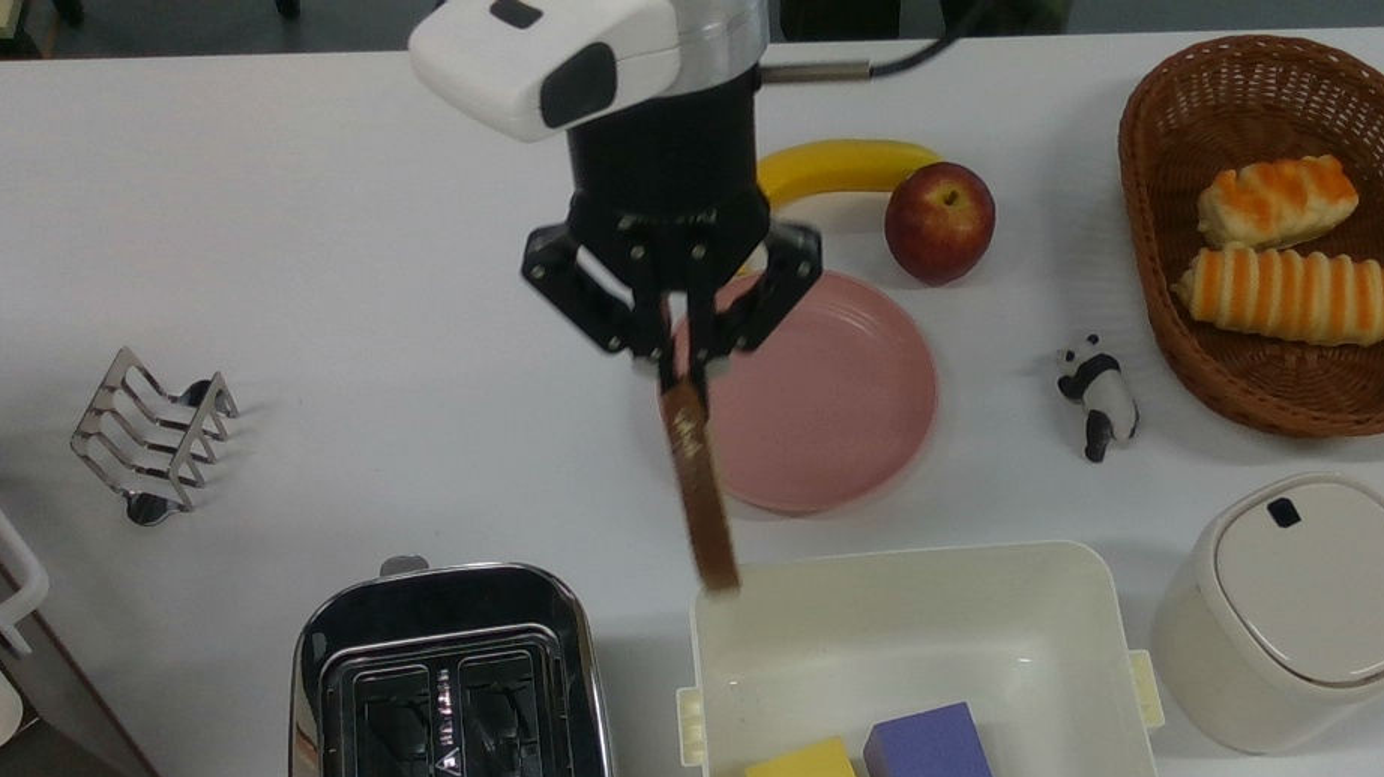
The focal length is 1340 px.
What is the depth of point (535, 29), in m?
0.445
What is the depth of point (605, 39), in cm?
44.5
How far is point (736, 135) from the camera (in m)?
0.509
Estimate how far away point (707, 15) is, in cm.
46.0
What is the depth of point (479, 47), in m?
0.446
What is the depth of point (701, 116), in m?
0.492
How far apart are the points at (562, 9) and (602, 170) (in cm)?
7.3
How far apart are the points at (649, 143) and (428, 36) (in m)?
0.085
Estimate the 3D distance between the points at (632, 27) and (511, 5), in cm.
4.4
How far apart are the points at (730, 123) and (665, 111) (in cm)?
2.7
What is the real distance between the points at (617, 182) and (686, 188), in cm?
2.7
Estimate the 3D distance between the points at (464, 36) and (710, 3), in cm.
8.4
